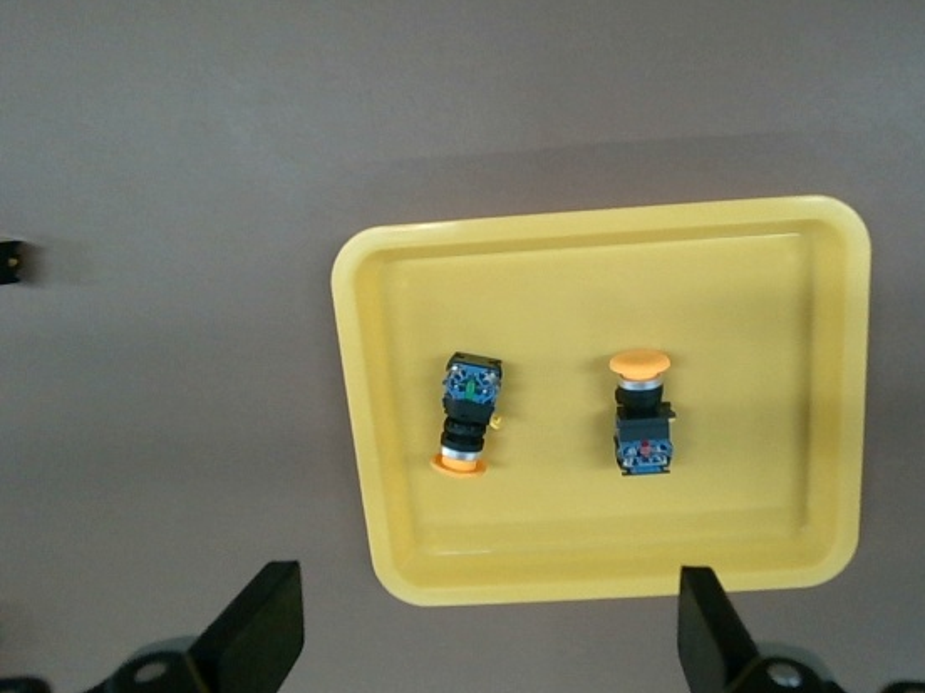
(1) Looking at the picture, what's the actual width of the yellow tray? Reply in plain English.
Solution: Probably around 33.1 cm.
